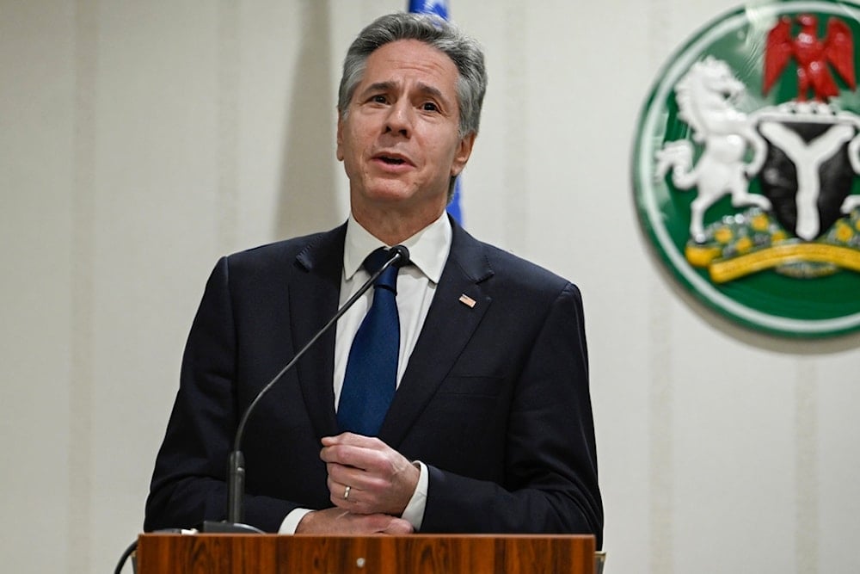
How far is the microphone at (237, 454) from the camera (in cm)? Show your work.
Edges: (393, 246), (239, 533)
True size parallel to the image plane ≈ 35.4 cm
Apparent size = √((393 − 239)² + (533 − 246)²) = 326 px
Focal length ≈ 3830 px
Depth = focal length × true size / apparent size = 3830 × 35.4 / 326 = 415.9 cm
